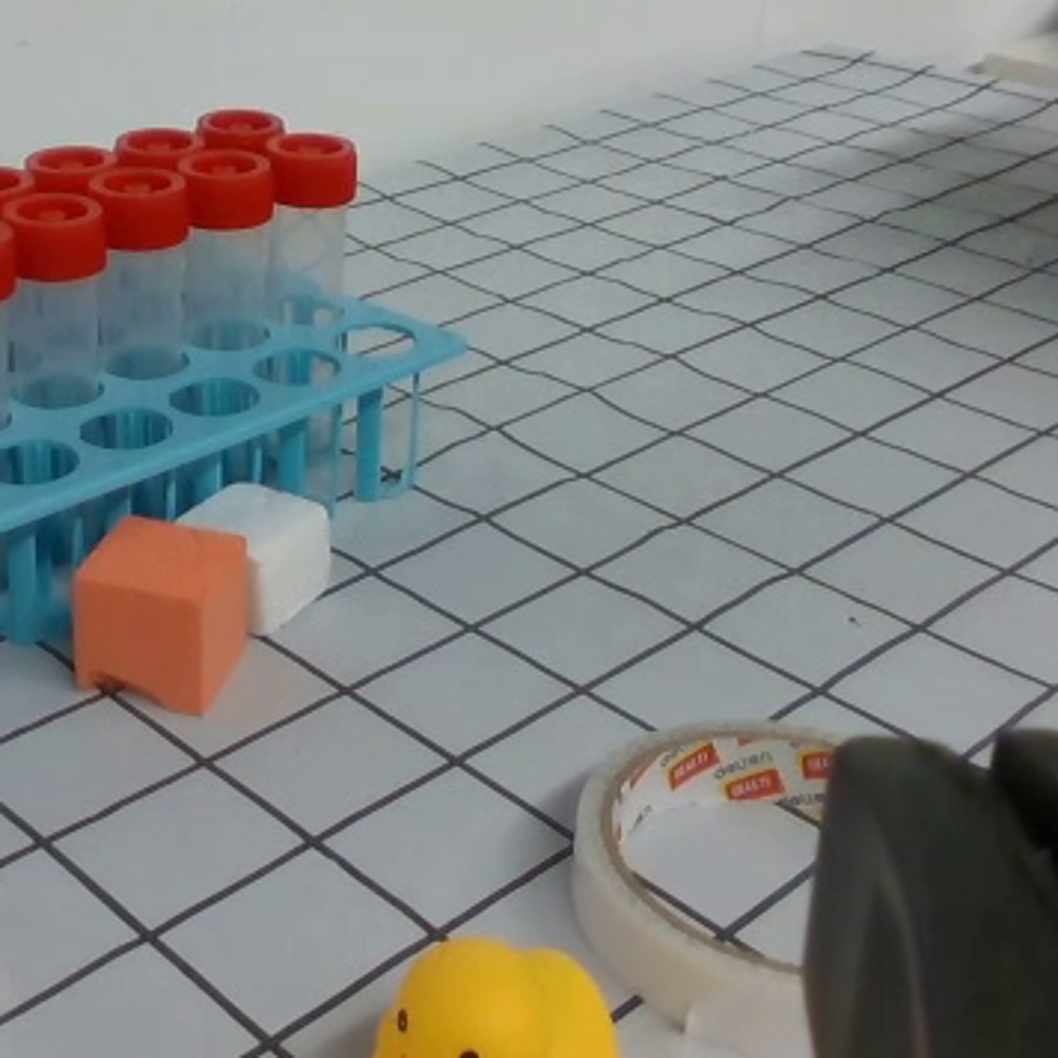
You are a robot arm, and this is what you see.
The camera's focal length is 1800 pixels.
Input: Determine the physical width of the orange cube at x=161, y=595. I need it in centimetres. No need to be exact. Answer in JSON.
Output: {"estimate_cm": 5}
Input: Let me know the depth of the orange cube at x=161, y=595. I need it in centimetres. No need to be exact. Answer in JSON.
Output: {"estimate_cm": 47}
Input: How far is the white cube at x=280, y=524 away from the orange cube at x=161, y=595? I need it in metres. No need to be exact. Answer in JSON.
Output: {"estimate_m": 0.06}
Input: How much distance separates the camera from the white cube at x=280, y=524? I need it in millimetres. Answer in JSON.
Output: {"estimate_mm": 512}
